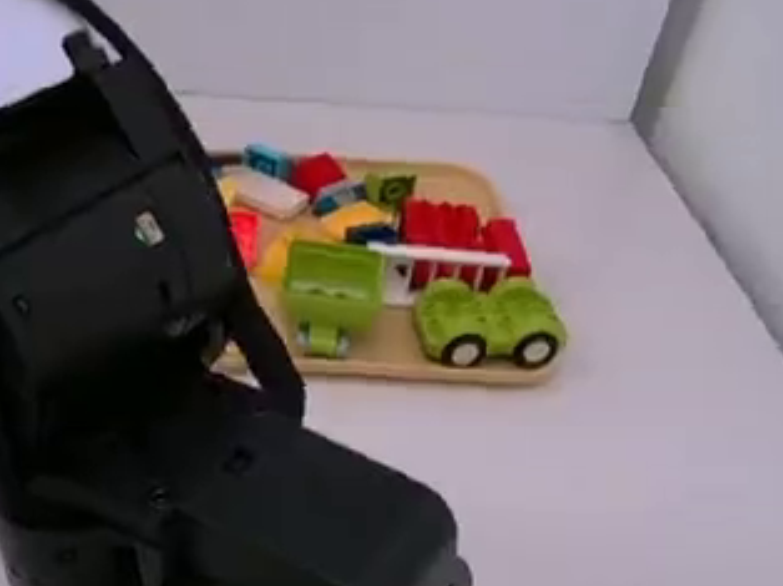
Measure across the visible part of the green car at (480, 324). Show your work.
Actual size ≈ 9.4 cm
Opposite edges: (415, 324), (562, 324)
Size in pixels = 562 - 415 = 147 px
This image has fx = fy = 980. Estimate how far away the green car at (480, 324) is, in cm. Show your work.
Depth = focal length * actual size / size in pixels = 980 * 9.4 / 147 = 62.7 cm
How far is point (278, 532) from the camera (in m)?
0.197
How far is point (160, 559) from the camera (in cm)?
20.7
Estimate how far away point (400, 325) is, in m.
0.665
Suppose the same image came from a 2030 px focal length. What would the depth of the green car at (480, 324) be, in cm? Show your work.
Depth = focal length * actual size / size in pixels = 2030 * 9.4 / 147 = 129.8 cm
